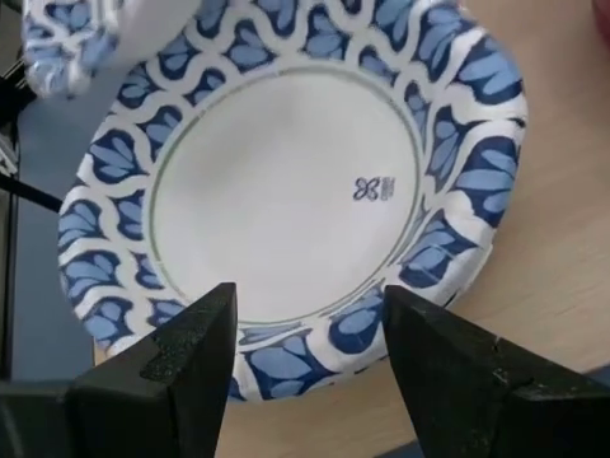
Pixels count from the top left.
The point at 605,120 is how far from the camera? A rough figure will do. Roughly 16 cm
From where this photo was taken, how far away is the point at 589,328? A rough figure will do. Roughly 14 cm
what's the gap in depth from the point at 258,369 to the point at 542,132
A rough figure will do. Roughly 5 cm
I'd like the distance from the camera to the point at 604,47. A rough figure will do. Roughly 17 cm
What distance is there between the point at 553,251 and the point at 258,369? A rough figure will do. Roughly 11 cm
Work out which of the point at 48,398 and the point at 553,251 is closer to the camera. The point at 48,398
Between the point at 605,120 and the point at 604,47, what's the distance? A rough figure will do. Roughly 3 cm
